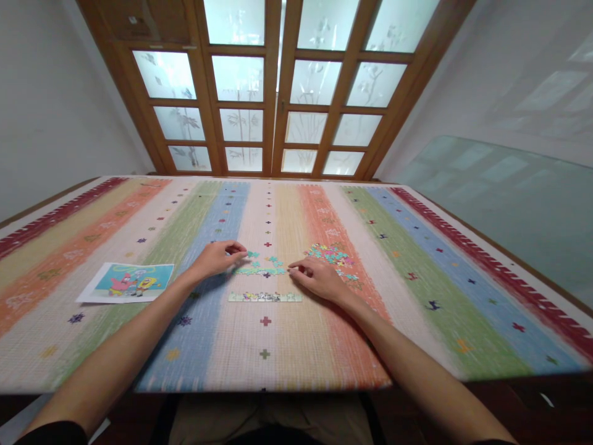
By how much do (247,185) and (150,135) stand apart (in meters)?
1.815

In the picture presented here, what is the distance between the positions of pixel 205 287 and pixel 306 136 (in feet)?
7.247

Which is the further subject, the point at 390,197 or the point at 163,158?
the point at 163,158

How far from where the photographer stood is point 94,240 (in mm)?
447

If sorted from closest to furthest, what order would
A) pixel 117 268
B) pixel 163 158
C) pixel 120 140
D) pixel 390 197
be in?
pixel 117 268 < pixel 390 197 < pixel 120 140 < pixel 163 158

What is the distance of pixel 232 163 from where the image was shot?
84.61 inches

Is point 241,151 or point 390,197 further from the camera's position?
point 241,151

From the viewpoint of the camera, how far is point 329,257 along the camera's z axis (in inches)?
20.36

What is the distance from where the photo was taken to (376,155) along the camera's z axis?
227.5cm

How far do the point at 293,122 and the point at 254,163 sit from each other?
674 millimetres

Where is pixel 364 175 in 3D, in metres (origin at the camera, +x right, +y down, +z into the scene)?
(0.797, -0.746, 2.467)

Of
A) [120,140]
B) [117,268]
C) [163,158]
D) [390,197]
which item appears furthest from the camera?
[163,158]

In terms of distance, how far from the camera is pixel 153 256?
1.411ft

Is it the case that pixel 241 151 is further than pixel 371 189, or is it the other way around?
pixel 241 151

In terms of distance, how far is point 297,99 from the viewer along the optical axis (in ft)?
5.658

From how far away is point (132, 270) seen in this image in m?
0.384

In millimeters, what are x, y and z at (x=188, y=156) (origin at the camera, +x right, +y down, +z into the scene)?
(-1200, -971, 1995)

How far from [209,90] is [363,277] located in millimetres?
2180

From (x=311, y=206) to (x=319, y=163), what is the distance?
5.805 feet

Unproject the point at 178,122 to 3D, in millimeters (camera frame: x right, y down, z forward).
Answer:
(-1133, -1277, 1707)

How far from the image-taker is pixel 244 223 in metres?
0.596

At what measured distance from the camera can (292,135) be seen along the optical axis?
6.620 feet

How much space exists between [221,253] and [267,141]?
6.742 feet
